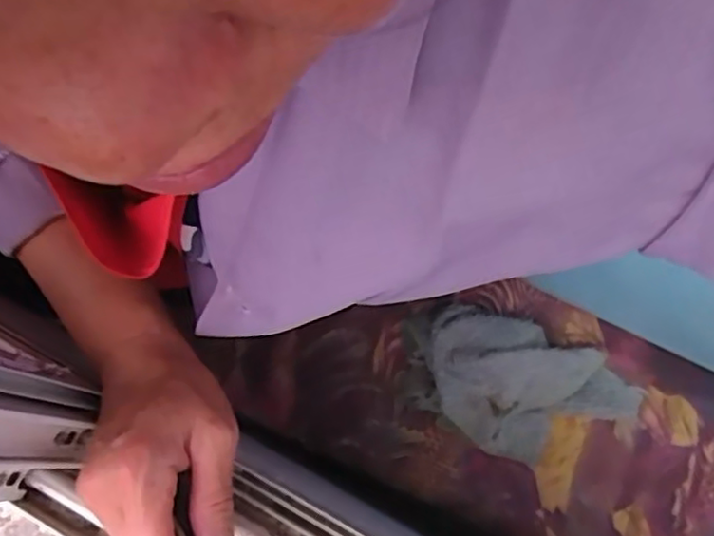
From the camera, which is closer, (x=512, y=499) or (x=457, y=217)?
(x=457, y=217)

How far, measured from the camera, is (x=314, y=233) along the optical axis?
0.274m

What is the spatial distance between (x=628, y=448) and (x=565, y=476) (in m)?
0.070

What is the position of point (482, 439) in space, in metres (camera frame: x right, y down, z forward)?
(0.123, 0.167, 0.638)

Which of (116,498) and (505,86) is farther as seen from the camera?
(116,498)

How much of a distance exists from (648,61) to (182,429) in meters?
0.251

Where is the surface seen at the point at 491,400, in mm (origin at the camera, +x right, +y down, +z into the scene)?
(129, 127, 628)

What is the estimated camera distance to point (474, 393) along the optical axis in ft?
2.061

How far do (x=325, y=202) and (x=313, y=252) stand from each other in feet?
0.101

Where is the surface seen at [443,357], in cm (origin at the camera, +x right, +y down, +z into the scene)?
(8.5, 8.7, 63.7)

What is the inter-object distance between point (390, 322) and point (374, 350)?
36 millimetres

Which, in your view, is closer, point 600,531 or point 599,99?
point 599,99

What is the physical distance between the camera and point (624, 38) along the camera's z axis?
0.605 ft

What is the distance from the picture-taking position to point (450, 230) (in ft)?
0.802

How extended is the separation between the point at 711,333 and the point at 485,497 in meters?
0.280

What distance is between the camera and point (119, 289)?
353 mm

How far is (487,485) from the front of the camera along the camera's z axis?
0.639m

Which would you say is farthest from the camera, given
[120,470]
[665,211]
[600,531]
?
[600,531]

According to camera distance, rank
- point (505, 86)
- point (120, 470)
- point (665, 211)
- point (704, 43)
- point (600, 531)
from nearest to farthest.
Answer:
point (704, 43), point (505, 86), point (665, 211), point (120, 470), point (600, 531)

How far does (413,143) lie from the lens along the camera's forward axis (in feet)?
0.740

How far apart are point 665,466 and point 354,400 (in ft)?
1.031

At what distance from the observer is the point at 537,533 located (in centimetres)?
63.2

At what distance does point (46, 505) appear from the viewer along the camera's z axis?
0.361 meters
